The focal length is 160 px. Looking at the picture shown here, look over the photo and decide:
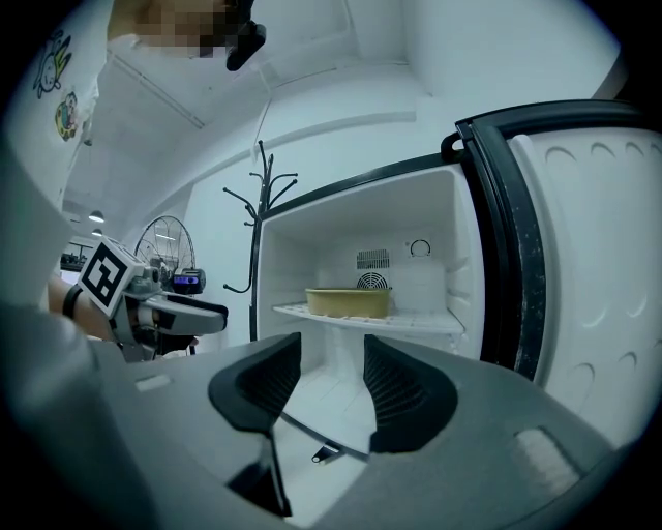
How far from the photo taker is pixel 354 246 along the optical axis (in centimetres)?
42.4

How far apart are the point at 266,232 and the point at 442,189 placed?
0.337 m

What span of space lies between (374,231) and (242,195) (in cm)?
109.5

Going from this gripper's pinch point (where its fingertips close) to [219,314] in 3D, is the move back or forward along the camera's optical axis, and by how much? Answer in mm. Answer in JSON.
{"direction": "forward", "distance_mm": 58}

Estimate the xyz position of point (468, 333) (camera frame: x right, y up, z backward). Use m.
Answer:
(0.153, -0.083, -0.132)

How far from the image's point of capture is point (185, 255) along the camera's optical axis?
1200mm

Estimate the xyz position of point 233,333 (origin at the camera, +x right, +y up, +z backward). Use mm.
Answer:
(-662, -499, -893)

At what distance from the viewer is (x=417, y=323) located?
204 millimetres

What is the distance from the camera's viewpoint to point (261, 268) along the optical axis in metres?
0.322

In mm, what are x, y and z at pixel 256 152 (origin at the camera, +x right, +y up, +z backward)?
(-613, 872, -1050)

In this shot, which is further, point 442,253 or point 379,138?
point 379,138

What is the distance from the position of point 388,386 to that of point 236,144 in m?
1.807

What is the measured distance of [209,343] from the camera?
970 millimetres

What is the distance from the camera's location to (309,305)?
295mm

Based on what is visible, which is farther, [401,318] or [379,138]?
[379,138]

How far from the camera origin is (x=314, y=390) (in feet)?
1.012

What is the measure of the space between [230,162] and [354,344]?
65.98 inches

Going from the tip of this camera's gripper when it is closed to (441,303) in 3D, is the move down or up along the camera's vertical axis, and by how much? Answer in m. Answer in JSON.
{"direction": "down", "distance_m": 0.042}

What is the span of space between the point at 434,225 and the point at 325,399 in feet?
1.447

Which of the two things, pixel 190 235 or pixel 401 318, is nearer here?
pixel 401 318

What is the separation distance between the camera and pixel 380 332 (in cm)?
35.9

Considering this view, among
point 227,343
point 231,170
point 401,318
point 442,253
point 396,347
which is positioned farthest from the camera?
point 231,170

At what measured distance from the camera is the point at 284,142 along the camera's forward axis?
1002 mm

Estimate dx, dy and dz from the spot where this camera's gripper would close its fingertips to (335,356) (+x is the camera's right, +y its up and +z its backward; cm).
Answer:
(1.9, -23.1, -30.9)

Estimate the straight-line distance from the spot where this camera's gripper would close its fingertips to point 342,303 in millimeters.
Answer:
161

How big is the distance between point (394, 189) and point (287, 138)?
47.07 inches

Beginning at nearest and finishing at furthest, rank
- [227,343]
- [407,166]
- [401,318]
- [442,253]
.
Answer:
[407,166] → [401,318] → [442,253] → [227,343]
